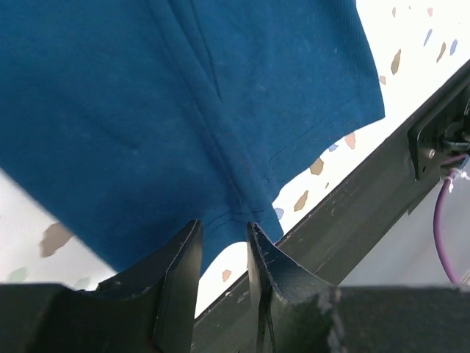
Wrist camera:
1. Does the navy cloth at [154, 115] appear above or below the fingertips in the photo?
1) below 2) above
2
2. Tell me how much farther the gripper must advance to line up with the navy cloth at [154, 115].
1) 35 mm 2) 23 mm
1
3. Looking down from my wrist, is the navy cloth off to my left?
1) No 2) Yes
2
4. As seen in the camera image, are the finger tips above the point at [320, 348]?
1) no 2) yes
2
